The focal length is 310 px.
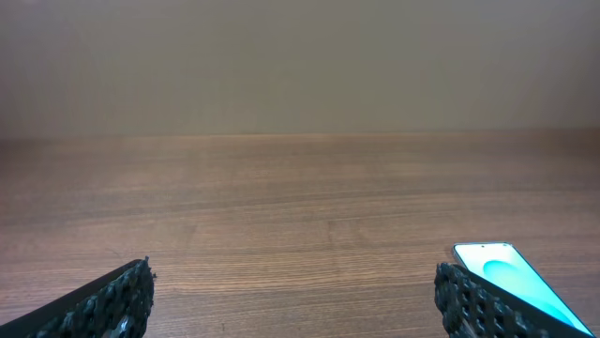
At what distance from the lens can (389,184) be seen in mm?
468

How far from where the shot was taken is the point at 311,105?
0.61 metres

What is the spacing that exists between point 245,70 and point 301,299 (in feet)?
1.39

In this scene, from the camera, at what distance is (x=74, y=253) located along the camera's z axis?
1.093 ft

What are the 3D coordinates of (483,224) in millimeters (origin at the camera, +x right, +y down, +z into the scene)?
(234, 70, 386)

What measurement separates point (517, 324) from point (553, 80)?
0.77 m

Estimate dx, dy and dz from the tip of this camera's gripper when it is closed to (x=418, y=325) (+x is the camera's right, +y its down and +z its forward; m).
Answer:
(0.105, 0.103, 0.171)

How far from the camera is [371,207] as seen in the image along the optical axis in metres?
0.41

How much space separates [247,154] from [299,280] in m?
0.30

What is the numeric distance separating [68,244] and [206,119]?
0.33 metres

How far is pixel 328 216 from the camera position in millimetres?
398

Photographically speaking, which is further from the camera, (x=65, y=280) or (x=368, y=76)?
(x=368, y=76)

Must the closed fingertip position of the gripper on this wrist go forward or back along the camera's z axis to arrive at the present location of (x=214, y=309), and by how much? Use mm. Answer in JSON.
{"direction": "forward", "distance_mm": 181}

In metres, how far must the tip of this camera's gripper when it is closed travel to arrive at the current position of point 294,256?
0.25

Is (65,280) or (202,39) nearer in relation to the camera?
(65,280)

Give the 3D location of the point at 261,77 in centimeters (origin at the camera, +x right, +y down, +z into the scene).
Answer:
(-7.4, -17.3, 57.1)

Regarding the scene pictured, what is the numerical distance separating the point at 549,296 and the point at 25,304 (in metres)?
0.49

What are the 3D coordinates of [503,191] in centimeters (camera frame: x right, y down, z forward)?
(30.8, 3.2, 45.6)

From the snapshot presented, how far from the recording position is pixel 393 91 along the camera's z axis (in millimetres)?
607

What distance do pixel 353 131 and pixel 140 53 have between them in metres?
0.43

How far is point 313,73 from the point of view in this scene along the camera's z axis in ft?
1.89

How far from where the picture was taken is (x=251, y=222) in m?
0.39

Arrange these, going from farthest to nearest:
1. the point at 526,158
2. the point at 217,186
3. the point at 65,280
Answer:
the point at 526,158 → the point at 217,186 → the point at 65,280

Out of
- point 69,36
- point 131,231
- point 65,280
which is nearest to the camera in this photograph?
point 65,280

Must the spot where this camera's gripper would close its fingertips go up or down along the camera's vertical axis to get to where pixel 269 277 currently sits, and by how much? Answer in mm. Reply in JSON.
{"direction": "down", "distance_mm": 76}

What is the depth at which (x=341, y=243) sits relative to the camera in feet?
1.16

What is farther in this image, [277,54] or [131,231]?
[277,54]
